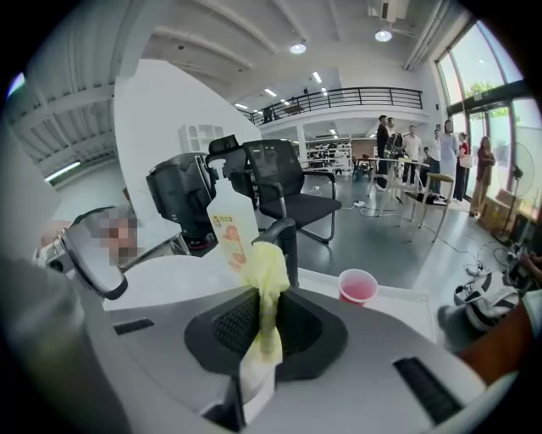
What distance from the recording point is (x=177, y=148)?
6.195 ft

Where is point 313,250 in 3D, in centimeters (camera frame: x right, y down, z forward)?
(38.3, 25.8, 111.1)

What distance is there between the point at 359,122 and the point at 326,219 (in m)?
5.210

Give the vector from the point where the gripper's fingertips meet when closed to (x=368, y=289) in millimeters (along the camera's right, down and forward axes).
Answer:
(189, 73, 82)

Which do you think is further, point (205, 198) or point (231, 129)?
point (231, 129)

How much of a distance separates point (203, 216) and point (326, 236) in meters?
1.170

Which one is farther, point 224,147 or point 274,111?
point 274,111

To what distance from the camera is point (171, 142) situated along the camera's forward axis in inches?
69.09

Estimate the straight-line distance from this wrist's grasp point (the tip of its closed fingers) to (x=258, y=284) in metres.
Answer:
0.013

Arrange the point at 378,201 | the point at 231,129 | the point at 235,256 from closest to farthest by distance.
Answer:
1. the point at 235,256
2. the point at 378,201
3. the point at 231,129

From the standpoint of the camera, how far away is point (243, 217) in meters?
0.266

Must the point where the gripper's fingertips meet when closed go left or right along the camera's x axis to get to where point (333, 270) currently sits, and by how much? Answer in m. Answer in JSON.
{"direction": "right", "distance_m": 0.469}

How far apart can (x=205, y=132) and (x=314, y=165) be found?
13.828 feet

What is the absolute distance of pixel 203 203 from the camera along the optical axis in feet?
4.002

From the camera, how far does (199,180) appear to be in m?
1.250

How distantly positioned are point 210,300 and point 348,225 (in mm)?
1605

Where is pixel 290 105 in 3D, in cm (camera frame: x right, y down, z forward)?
(78.8, -492.1, 427.5)

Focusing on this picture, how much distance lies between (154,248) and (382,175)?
3169mm

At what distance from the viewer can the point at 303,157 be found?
4876mm

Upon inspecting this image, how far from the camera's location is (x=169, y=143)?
1.732 metres

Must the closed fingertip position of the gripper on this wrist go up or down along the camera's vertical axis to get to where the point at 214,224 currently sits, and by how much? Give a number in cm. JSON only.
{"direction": "up", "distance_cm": 4.8}

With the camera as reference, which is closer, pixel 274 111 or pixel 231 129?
pixel 231 129

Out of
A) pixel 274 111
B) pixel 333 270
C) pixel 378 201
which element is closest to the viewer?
pixel 333 270

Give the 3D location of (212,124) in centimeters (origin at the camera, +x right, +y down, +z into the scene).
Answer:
(-129.4, -213.9, 224.9)

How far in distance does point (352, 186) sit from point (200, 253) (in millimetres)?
3413

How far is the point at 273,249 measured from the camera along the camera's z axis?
0.367 ft

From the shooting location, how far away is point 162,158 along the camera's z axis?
167.9 centimetres
